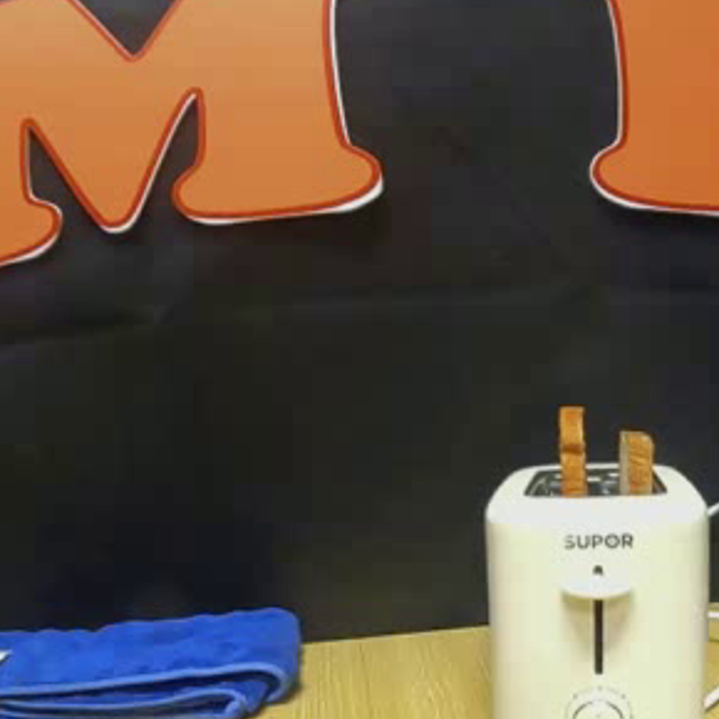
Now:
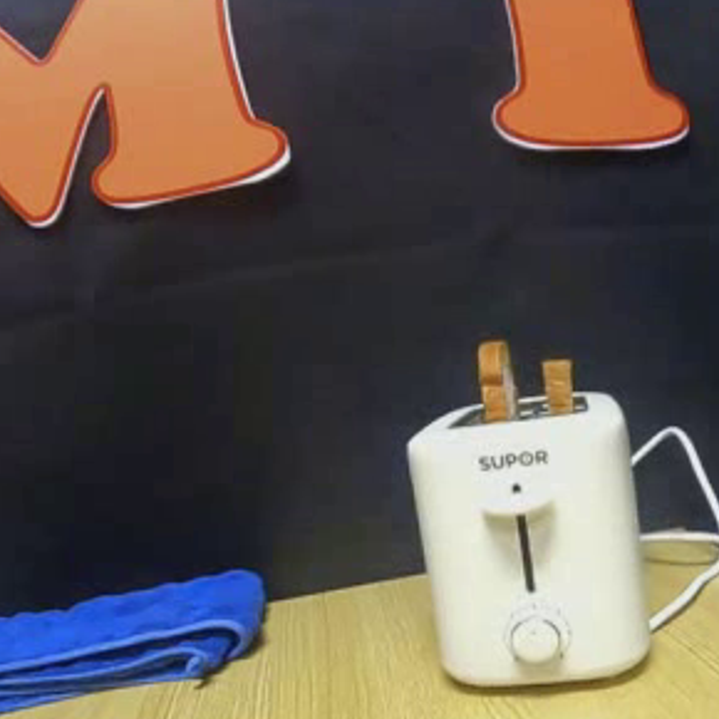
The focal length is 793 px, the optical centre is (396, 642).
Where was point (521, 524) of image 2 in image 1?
[599, 606]
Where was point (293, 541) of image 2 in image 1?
[329, 582]
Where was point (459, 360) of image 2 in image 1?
[527, 418]
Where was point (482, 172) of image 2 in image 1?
[571, 223]
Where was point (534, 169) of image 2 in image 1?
[623, 226]
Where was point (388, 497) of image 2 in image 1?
[432, 549]
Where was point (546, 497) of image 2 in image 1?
[628, 582]
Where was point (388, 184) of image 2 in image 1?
[476, 228]
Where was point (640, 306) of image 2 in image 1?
[711, 378]
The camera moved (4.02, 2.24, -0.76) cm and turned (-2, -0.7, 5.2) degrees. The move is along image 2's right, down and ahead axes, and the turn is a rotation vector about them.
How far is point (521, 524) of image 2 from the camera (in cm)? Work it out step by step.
In image 1: (599, 606)
Lens distortion: too large to triangulate
Depth by eye ≈ 39.8 cm
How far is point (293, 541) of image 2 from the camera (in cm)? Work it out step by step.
In image 1: (329, 582)
Lens distortion: too large to triangulate
Depth by eye ≈ 66.8 cm
